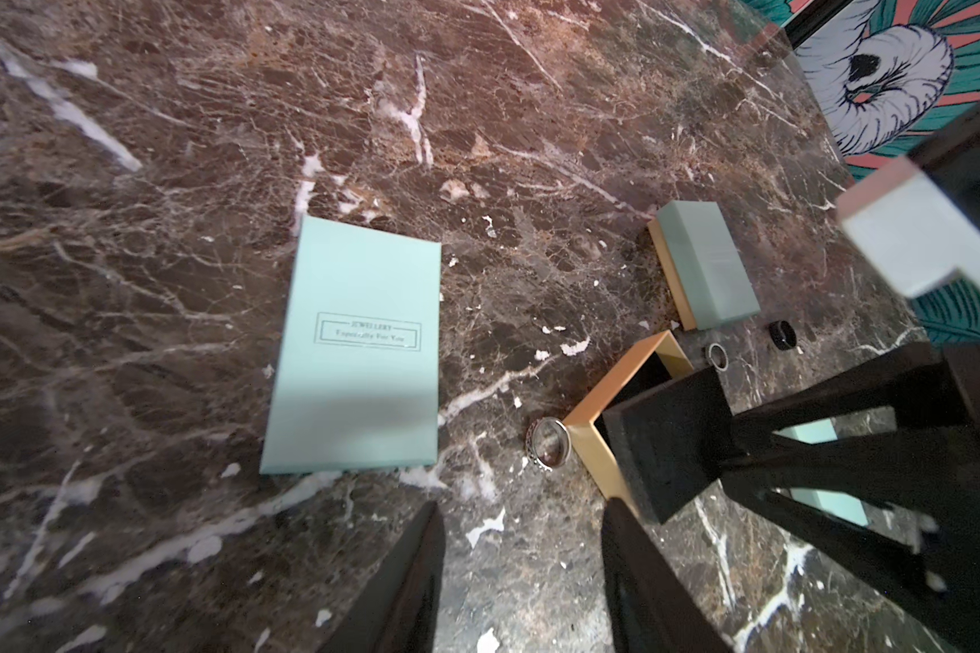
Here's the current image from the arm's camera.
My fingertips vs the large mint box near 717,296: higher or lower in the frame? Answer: lower
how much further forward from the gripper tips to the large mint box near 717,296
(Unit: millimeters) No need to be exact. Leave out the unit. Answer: 153
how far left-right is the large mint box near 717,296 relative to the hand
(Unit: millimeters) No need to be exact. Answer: 124 to the right
